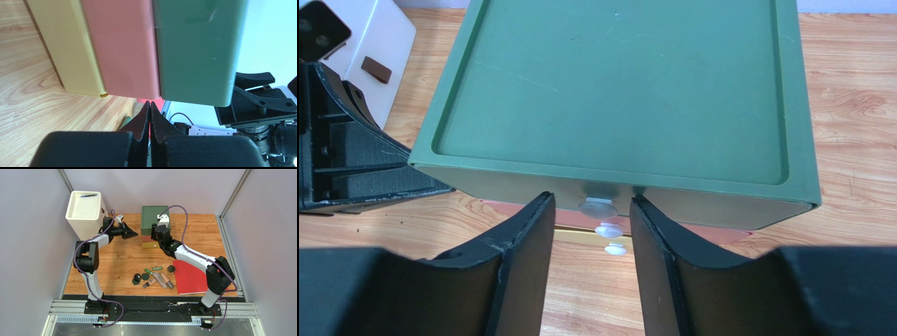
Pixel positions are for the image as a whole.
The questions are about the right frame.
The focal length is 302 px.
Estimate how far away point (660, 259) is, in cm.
8.1
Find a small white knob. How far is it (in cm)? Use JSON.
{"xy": [597, 205], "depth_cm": 14.2}
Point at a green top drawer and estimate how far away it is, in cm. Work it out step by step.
Location: (622, 77)
Opposite edges: (426, 115), (810, 115)
Apparent span = 810 - 426 = 384 px
Physical span ~ 17.1 cm
Distance = focal length * physical span / apparent span = 302 * 17.1 / 384 = 13.4 cm
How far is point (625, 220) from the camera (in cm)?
17.4
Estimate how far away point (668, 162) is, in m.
0.127
